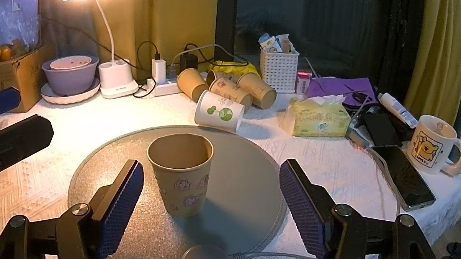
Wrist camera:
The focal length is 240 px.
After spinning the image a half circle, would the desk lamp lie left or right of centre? Right.
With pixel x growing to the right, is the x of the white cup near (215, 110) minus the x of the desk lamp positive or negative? Positive.
